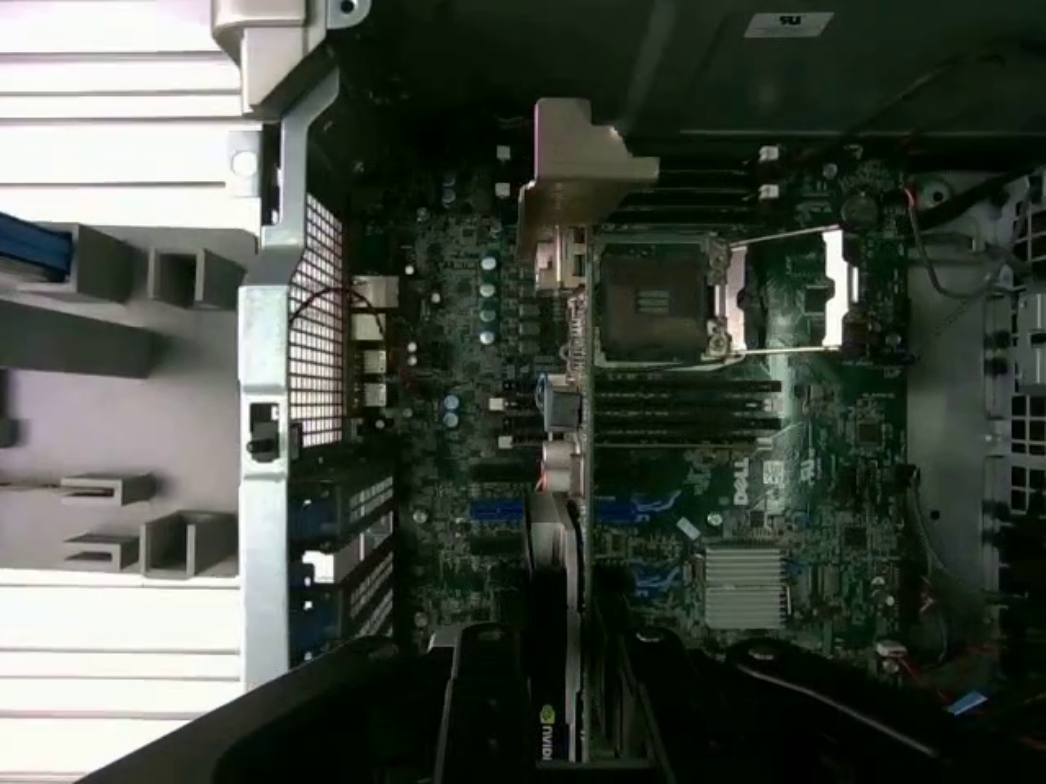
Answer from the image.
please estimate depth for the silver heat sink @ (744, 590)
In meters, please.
0.352
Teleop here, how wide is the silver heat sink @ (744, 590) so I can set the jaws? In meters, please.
0.043
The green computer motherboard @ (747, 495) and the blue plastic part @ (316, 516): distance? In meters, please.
0.233
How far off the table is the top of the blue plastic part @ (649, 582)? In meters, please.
0.018
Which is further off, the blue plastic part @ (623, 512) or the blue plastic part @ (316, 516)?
blue plastic part @ (623, 512)
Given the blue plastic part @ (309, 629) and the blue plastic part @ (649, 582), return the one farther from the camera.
blue plastic part @ (649, 582)
